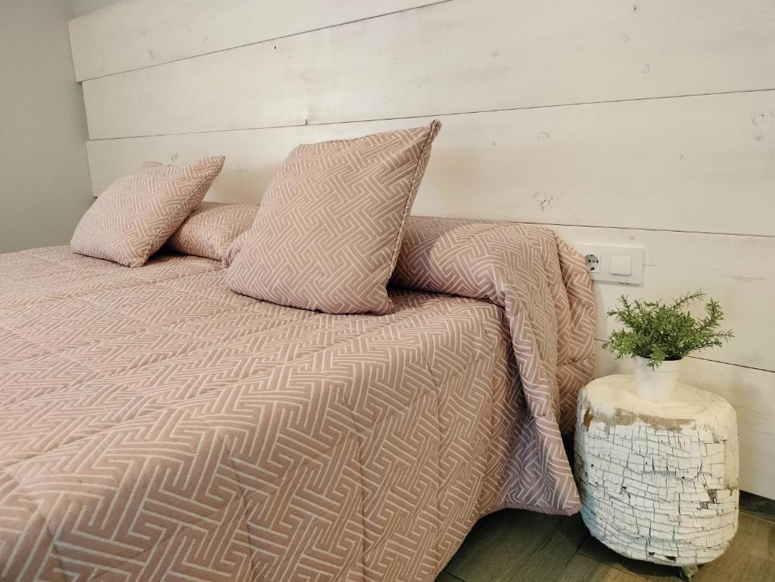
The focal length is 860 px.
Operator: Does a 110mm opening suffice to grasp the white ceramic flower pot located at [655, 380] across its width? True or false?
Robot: true
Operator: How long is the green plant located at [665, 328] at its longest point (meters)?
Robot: The longest measurement of the green plant located at [665, 328] is around 0.225m.
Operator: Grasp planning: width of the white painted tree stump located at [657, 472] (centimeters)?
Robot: The width of the white painted tree stump located at [657, 472] is 32.4cm.
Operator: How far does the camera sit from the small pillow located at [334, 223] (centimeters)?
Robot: The camera sees the small pillow located at [334, 223] at a depth of 176.1cm.
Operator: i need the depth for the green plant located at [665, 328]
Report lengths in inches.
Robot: The distance between the lens and the green plant located at [665, 328] is 63.1in.
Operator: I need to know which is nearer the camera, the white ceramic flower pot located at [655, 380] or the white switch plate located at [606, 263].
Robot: Comparing the white ceramic flower pot located at [655, 380] with the white switch plate located at [606, 263], the nearer to the camera is the white ceramic flower pot.
